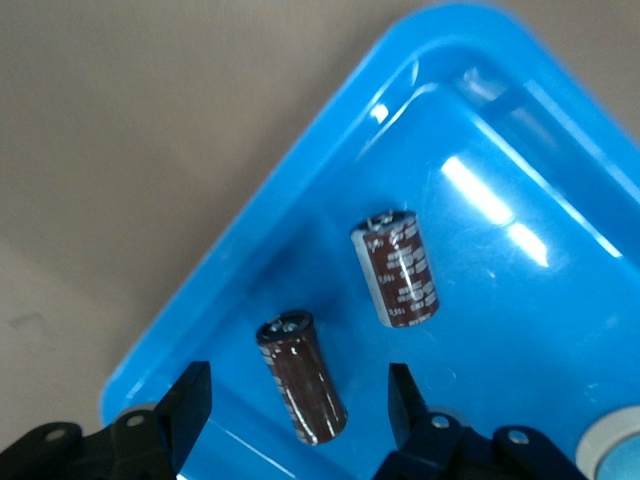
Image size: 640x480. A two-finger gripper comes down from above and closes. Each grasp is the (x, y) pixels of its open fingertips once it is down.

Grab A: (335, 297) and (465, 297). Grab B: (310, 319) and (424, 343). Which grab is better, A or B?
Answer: A

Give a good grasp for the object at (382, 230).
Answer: [[341, 276], [447, 245]]

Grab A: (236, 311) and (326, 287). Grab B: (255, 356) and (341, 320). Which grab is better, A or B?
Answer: B

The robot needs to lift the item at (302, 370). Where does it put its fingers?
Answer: [[266, 378], [351, 355]]

